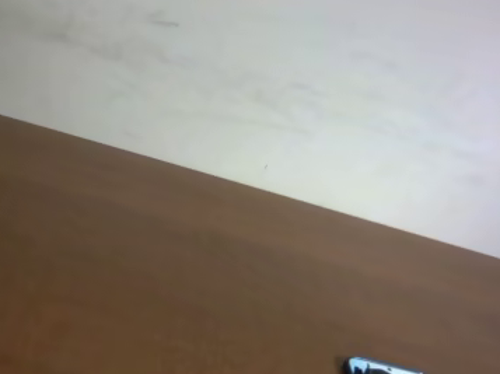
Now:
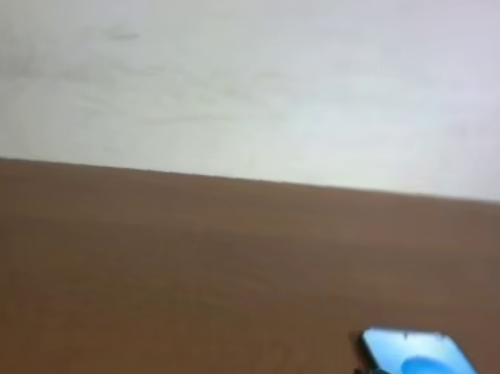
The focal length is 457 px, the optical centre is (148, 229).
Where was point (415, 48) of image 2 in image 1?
[446, 91]
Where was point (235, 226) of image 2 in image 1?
[240, 232]
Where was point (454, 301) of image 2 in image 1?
[438, 344]
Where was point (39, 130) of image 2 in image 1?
[62, 100]
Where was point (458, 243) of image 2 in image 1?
[449, 288]
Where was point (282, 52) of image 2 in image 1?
[317, 70]
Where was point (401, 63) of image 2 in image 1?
[429, 104]
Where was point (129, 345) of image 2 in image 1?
[123, 330]
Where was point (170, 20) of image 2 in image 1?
[214, 16]
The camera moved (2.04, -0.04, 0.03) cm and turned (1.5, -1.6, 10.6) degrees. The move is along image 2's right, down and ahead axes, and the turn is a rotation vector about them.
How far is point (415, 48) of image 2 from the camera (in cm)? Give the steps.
Match in image 1: (446, 91)
Lens distortion: small
Corrected for the turn = (446, 91) rotated by (-1.5, 1.6, -10.6) degrees = (432, 48)
Parallax in x = 432 − 415 = 17 px
Pixels from centre = 432 − 148 = 284 px
Depth = (focal length × move right − pixels from centre × move ahead) ÷ parallax = (457 × 2.04 − 284 × 0.03) ÷ 17 = (932.28 − 8.52) ÷ 17 = 923.76 ÷ 17 = 54.3 cm
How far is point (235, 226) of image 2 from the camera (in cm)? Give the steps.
Match in image 1: (240, 232)
Lens distortion: small
Corrected for the turn = (240, 232) rotated by (-1.5, 1.6, -10.6) degrees = (253, 226)
Parallax in x = 253 − 235 = 18 px
Pixels from centre = 253 − 148 = 105 px
Depth = (focal length × move right − pixels from centre × move ahead) ÷ parallax = (457 × 2.04 − 105 × 0.03) ÷ 18 = (932.28 − 3.15) ÷ 18 = 929.13 ÷ 18 = 51.6 cm
